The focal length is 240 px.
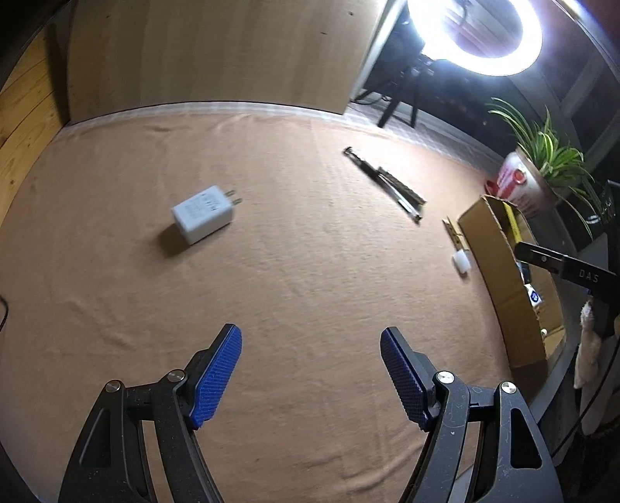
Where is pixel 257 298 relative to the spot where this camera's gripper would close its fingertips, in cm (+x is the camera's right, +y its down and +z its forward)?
(-4.3, -0.7, 5.6)

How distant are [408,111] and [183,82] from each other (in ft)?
1.799

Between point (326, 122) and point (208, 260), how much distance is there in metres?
0.303

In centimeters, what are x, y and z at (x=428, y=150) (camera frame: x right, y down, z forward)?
(25.4, -24.6, 43.1)

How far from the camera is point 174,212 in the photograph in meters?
0.175

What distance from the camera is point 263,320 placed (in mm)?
179

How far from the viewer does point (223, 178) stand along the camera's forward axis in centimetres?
23.3

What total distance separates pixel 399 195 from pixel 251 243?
0.204 meters

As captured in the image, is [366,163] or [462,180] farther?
[462,180]

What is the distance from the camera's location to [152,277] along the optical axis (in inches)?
6.55

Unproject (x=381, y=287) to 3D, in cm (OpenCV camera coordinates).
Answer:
(6.8, 2.3, 22.5)

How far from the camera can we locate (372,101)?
1.561ft

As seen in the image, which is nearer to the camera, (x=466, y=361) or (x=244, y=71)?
(x=466, y=361)

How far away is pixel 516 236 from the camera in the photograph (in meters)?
0.336

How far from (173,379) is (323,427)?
131mm

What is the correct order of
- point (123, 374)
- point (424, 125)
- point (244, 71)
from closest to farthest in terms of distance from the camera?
1. point (123, 374)
2. point (244, 71)
3. point (424, 125)

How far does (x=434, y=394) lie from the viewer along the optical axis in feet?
0.209

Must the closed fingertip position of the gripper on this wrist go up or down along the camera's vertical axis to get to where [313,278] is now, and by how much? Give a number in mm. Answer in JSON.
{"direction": "up", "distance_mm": 22}

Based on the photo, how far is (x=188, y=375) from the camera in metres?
0.071

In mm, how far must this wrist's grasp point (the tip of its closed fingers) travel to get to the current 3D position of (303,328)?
58

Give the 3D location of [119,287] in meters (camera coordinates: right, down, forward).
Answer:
(-0.161, 0.020, 0.152)

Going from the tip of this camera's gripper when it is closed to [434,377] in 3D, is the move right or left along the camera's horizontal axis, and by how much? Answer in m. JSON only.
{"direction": "right", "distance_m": 0.044}

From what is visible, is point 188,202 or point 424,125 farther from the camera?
point 424,125

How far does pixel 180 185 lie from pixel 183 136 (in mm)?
98

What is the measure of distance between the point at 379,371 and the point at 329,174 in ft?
0.751

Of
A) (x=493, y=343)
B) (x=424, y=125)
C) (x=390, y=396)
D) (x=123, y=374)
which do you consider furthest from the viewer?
(x=424, y=125)

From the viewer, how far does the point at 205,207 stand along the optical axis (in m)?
0.185
